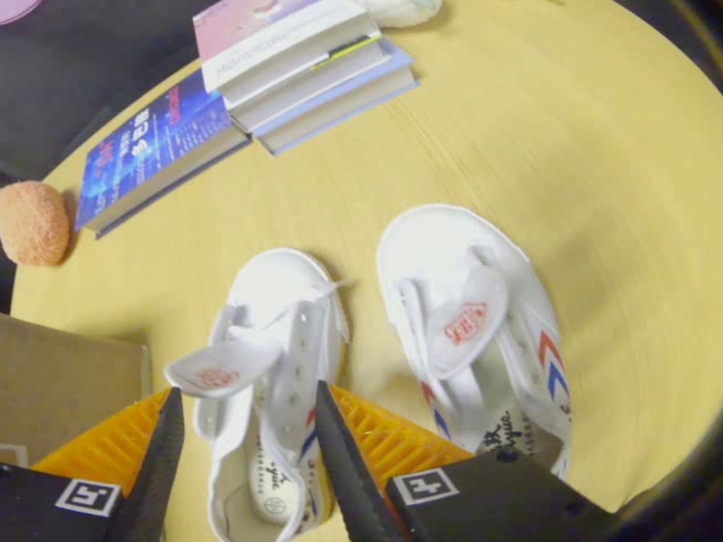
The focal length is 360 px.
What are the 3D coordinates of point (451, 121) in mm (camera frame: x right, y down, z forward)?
(87, -143, 289)

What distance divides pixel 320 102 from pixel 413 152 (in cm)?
9.9

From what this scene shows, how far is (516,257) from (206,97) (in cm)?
37.4

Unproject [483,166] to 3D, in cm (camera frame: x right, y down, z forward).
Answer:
(10.2, -9.0, 26.8)

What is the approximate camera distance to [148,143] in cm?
35.7

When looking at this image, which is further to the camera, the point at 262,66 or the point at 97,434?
the point at 262,66

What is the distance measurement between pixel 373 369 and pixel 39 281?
55.5 cm

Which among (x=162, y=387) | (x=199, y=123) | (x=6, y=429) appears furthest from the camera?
(x=199, y=123)

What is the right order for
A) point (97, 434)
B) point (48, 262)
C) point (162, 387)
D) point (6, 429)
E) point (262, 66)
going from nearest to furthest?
point (97, 434)
point (6, 429)
point (262, 66)
point (162, 387)
point (48, 262)

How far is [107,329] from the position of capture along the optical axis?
33.6 cm

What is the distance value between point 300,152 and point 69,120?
61.2cm

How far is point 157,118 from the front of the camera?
1.218 feet

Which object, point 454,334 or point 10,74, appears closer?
point 454,334

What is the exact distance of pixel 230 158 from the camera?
35.3 centimetres

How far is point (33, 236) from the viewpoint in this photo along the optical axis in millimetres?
346

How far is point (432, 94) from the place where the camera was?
30.3 cm

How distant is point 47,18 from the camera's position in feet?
0.933

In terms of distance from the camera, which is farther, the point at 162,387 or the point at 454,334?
the point at 162,387

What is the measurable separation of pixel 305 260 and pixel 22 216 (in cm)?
44.2

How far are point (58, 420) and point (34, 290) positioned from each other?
40.4 cm

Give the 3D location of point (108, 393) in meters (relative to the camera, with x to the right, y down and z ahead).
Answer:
(-0.206, 0.128, 0.241)

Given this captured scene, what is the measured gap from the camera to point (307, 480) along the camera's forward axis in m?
0.176

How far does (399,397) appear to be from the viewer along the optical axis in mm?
235
